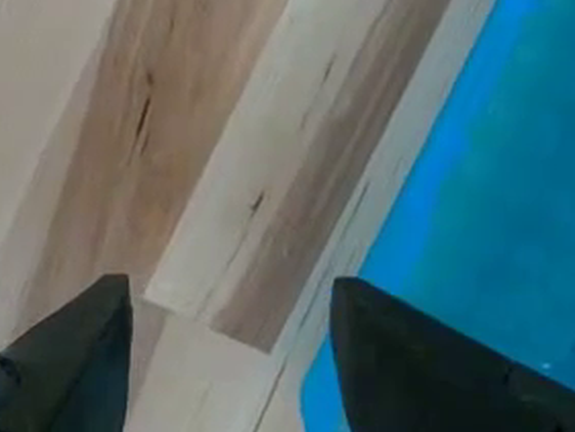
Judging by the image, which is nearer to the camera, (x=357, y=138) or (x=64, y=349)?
(x=64, y=349)

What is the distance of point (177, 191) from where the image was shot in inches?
7.81

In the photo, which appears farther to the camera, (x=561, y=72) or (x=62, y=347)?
(x=561, y=72)

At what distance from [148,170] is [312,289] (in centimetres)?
6.4

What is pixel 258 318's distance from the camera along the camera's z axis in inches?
8.34

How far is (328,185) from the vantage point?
21.0cm

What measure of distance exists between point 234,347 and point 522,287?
96mm

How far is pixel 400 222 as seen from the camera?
0.713 ft

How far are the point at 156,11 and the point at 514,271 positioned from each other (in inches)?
5.54

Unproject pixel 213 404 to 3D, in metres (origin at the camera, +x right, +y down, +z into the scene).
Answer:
(-0.024, 0.060, 0.213)

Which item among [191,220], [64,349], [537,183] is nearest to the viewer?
[64,349]

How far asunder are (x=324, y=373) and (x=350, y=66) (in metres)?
0.098

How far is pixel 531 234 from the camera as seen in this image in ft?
0.748

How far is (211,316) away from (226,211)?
0.033 meters

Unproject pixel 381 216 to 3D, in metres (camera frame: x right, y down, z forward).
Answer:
(0.029, 0.000, 0.216)

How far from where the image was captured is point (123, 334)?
0.094 meters

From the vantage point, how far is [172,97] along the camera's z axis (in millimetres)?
193

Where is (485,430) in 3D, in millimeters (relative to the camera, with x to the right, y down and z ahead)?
(19, 20, 67)

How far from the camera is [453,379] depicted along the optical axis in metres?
0.075

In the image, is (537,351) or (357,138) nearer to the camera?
(357,138)

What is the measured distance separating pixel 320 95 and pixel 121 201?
68 millimetres

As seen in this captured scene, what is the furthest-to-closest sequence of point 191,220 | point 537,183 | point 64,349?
point 537,183 > point 191,220 > point 64,349

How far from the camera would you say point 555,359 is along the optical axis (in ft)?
0.780
